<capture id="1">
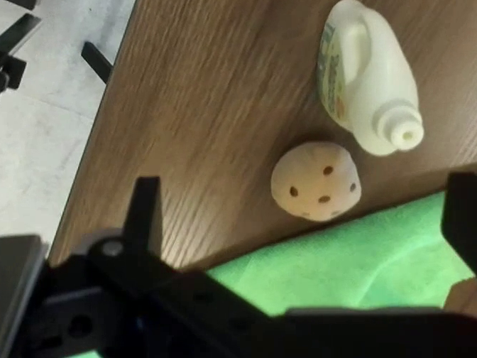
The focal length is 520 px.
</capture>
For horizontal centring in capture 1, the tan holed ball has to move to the left.
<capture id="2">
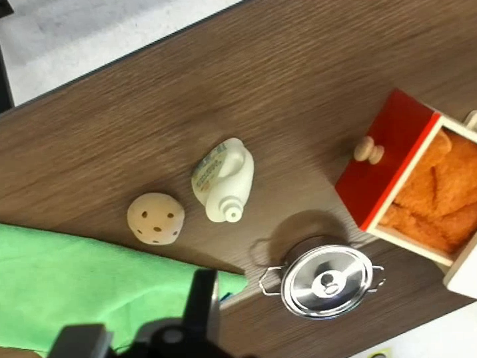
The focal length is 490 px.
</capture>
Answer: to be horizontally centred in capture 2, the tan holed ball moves right.
